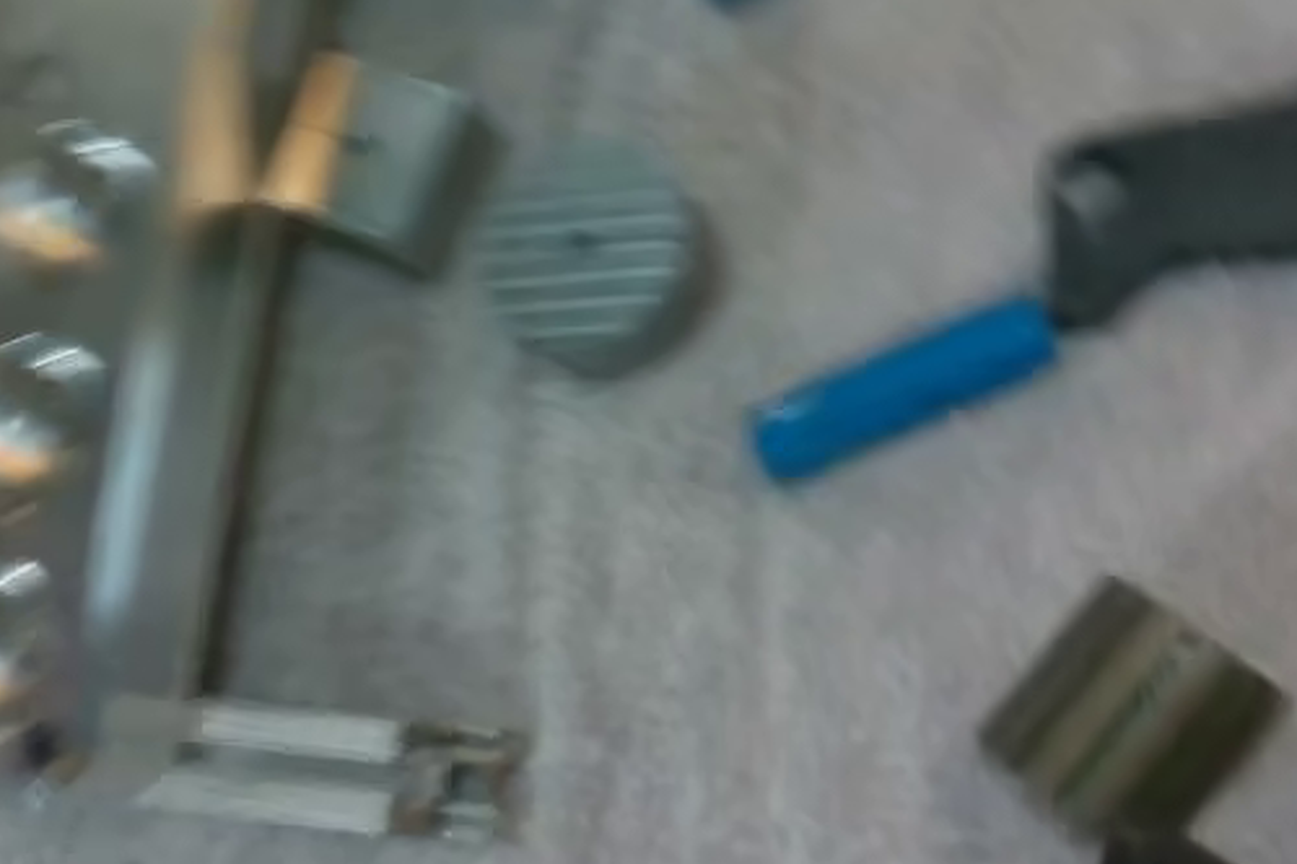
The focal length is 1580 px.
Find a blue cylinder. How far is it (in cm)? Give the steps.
Location: (968, 359)
Endpoints: (759, 451), (1048, 322)
Apparent size = √((1048 − 759)² + (451 − 322)²) = 316 px
Physical size ≈ 6.4 cm
Depth = focal length × physical size ÷ apparent size = 1580 × 6.4 ÷ 316 = 32.0 cm
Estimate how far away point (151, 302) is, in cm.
36.0
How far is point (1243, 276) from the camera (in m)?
0.32
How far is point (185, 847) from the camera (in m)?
0.39
